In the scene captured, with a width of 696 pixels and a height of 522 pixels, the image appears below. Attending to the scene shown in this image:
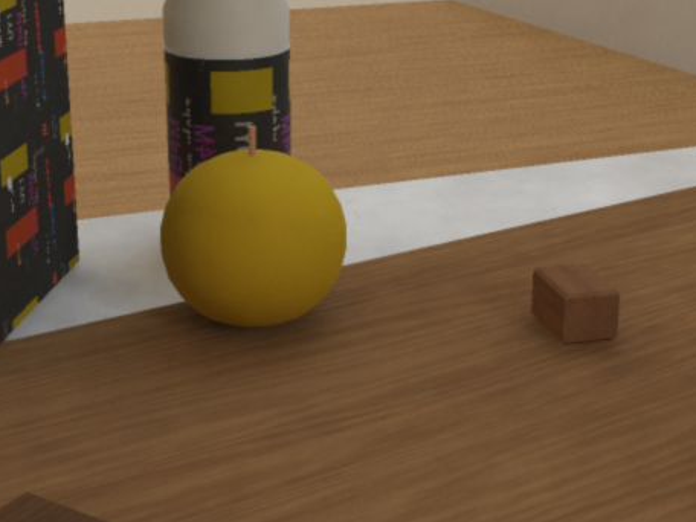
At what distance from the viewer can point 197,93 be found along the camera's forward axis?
511 millimetres

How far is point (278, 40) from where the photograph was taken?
0.513 metres

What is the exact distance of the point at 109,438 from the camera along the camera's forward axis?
392 millimetres

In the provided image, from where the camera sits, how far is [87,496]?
0.362 meters

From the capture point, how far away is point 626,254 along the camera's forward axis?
1.767 ft

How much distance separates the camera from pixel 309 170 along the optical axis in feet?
1.498

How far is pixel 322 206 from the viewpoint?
1.469 ft

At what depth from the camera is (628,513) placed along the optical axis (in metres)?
0.354

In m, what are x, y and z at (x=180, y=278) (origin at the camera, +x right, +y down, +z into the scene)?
(-0.056, 0.006, 0.449)

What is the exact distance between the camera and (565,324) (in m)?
0.451
